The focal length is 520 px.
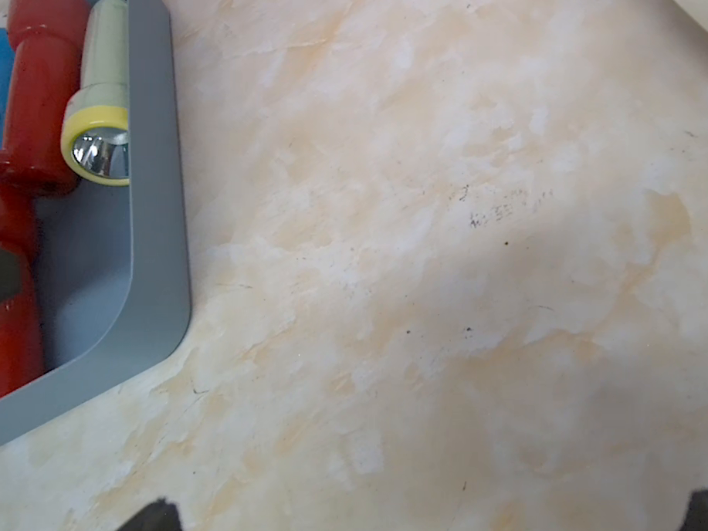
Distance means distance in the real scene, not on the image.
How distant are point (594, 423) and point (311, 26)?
0.818 ft

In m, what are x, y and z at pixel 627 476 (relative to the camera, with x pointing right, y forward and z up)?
(0.087, 0.156, -0.062)

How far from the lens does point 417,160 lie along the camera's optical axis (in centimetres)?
23.6

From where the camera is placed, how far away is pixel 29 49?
34.2cm

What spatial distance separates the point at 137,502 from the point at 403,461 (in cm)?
12.4

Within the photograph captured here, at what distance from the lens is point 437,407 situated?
0.194 metres

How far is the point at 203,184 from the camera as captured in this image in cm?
29.8

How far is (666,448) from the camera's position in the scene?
0.152 metres

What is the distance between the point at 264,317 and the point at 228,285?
0.030m

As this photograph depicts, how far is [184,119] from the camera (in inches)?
12.85

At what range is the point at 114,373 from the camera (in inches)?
9.87

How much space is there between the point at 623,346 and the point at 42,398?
242 mm

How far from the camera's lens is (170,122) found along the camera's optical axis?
0.323 meters

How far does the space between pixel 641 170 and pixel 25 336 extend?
0.978 feet

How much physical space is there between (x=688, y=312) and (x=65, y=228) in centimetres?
33.3

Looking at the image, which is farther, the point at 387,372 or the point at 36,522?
the point at 36,522

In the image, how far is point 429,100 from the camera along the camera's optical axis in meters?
0.245

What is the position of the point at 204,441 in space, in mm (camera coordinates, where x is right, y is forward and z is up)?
(-61, 239, -69)

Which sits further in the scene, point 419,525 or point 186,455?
point 186,455

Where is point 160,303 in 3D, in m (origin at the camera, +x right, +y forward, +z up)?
(-0.085, 0.256, -0.015)

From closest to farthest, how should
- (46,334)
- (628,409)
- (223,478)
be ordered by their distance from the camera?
(628,409), (223,478), (46,334)

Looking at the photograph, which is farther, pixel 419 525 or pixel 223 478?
pixel 223 478

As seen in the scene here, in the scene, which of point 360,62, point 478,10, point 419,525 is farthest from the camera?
point 360,62
